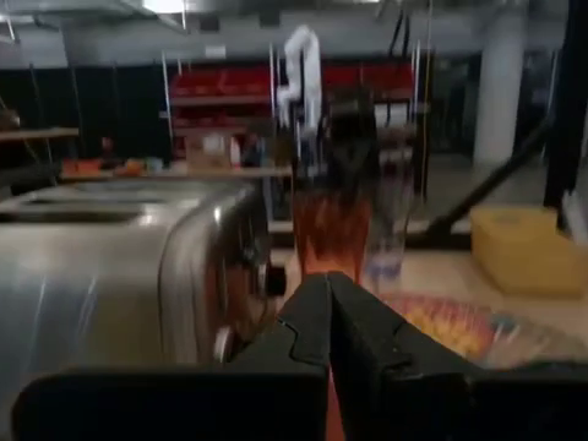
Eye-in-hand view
Query: Seen from the camera, which is farther off, the spot at pixel <108, 325> or the spot at pixel <123, 188>?
Result: The spot at pixel <123, 188> is further away.
Query: Let me know whether the spot at pixel <535, 77> is farther from the camera than 600 cm.
Result: No.
Query: Report the depth value at the spot at pixel <457, 156>.
Result: Looks like 473.1 cm.
Query: In the actual world, the spot at pixel <115, 66> is how far from the spot at pixel <109, 201>?
Result: 471.0 cm or so.
Query: Please determine how far apart the spot at pixel <457, 156> and the spot at pixel <108, 325> are.
Result: Looks like 499.7 cm.
Query: the camera and the spot at pixel <109, 201> less than 28 cm apart?
Result: No.
Query: the camera and the spot at pixel <59, 216> more than 19 cm apart?
Result: Yes.
Query: Could you tell me how far apart the spot at pixel <123, 188> and the spot at pixel <535, 77> really are?
Result: Roughly 530.1 cm.
